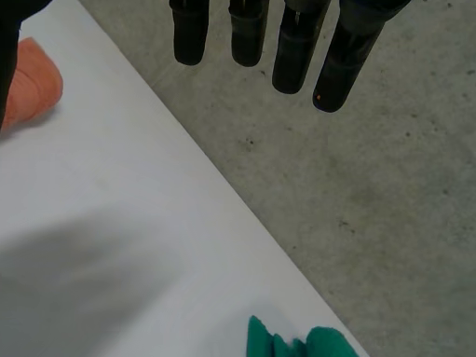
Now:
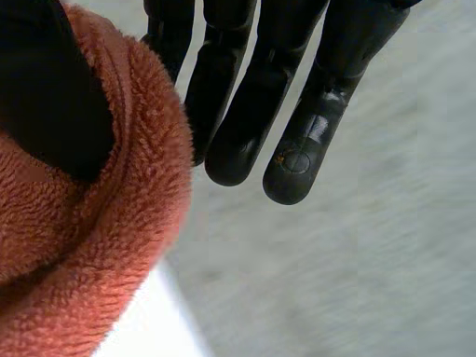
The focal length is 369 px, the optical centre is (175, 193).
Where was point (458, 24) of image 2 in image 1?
out of view
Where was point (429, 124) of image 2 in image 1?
out of view
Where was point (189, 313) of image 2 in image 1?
[222, 188]
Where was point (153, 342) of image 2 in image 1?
[197, 203]
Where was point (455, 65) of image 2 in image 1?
out of view
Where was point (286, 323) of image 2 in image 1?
[315, 181]
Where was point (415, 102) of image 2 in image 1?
out of view
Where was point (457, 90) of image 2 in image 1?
out of view
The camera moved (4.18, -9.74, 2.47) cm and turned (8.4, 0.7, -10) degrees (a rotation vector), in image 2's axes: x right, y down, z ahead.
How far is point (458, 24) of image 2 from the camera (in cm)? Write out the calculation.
Same point in image 1: out of view, so can't triangulate
Depth by eye ≈ 50.7 cm
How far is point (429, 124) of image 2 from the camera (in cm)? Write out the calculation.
Same point in image 1: out of view, so can't triangulate
Depth by eye ≈ 51.4 cm
